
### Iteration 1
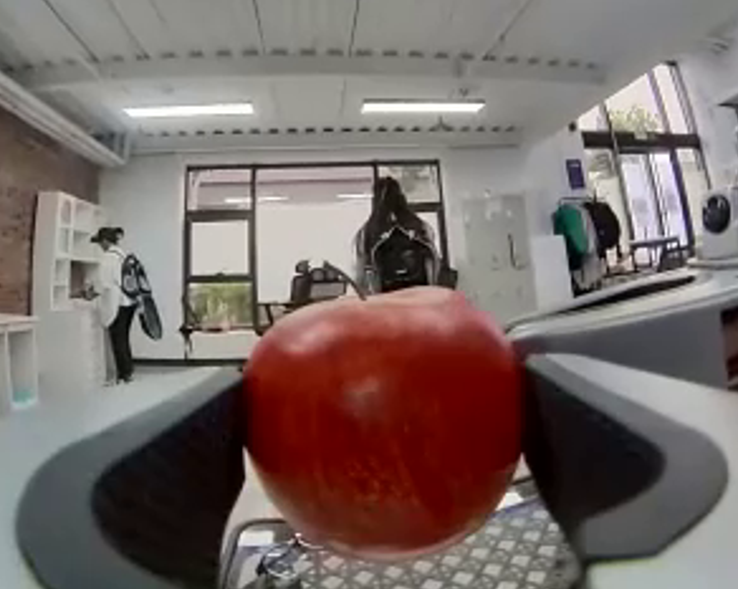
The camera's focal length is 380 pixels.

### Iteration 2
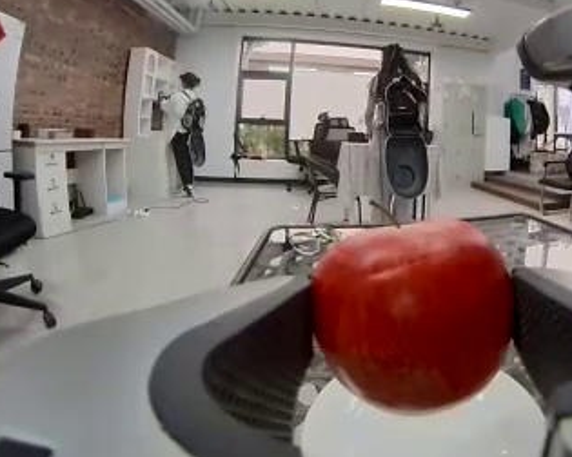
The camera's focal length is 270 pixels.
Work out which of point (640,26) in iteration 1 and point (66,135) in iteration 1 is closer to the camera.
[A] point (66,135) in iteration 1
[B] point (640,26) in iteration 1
[B] point (640,26) in iteration 1
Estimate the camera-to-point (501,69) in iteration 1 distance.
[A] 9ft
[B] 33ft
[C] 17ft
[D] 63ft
[A] 9ft
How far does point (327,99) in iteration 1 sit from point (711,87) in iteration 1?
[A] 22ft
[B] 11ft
[A] 22ft
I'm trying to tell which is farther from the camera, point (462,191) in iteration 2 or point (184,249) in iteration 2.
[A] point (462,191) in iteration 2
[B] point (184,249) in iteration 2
[A] point (462,191) in iteration 2
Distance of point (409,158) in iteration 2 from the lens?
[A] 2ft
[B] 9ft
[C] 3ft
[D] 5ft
[D] 5ft
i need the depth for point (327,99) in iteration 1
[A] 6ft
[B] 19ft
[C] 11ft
[C] 11ft
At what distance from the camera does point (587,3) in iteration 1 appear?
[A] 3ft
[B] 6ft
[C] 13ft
[B] 6ft
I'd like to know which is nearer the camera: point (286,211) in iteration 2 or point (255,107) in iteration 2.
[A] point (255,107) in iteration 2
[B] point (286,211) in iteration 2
[B] point (286,211) in iteration 2
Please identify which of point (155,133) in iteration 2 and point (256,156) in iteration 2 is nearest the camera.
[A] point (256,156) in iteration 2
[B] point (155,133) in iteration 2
[B] point (155,133) in iteration 2
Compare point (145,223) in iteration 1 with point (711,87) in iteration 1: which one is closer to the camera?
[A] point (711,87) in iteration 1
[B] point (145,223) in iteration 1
[B] point (145,223) in iteration 1
